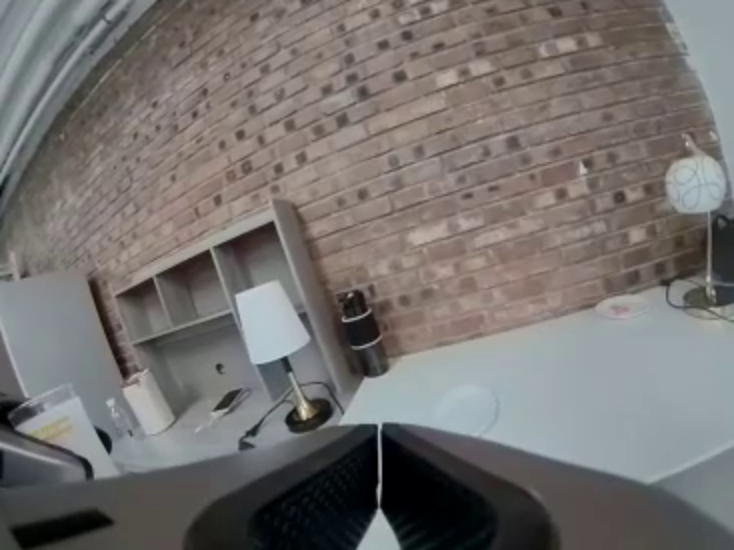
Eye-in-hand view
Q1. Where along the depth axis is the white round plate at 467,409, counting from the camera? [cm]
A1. 56 cm

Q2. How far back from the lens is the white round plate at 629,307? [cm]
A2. 68 cm

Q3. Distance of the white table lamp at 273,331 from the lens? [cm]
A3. 68 cm

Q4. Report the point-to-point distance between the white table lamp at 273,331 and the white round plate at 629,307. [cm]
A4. 93 cm

